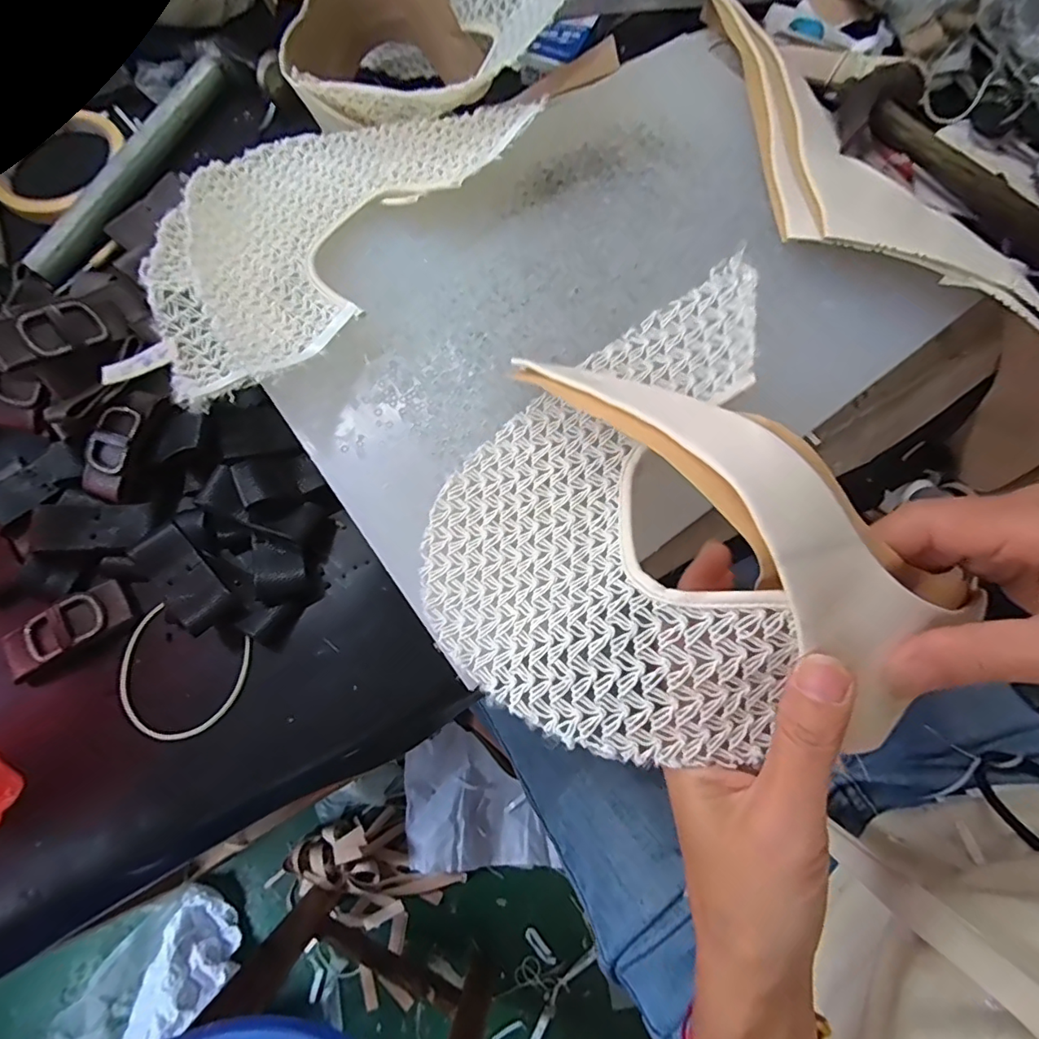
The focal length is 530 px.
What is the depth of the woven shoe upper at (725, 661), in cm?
20.9
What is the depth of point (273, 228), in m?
0.277
